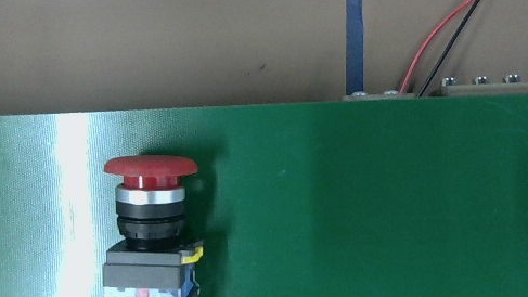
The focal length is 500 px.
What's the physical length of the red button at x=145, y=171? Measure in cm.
Roughly 3.9 cm.
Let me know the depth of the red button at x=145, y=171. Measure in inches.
Roughly 8.5 in.
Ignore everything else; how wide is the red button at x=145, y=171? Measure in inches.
Roughly 0.6 in.
